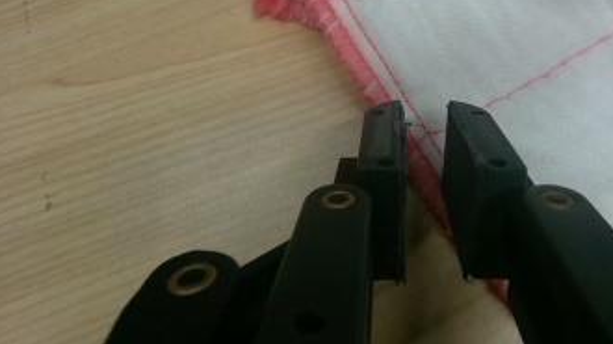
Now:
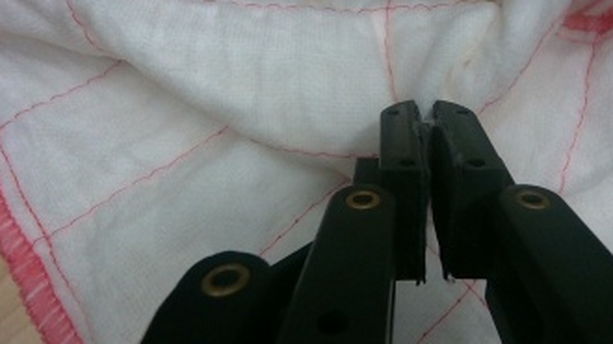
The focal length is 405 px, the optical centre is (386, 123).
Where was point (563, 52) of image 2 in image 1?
out of view
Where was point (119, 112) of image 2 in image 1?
hidden
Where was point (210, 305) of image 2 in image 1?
on the gripper
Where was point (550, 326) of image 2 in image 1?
on the gripper
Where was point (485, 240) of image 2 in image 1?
on the gripper
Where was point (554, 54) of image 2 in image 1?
out of view
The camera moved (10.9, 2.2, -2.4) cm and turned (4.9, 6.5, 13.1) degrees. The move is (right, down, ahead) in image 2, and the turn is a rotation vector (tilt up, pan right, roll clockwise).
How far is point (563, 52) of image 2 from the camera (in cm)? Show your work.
In image 1: out of view, so can't triangulate
Estimated depth ≈ 12.6 cm
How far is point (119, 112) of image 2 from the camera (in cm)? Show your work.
In image 1: hidden, so can't triangulate
Estimated depth ≈ 13.7 cm
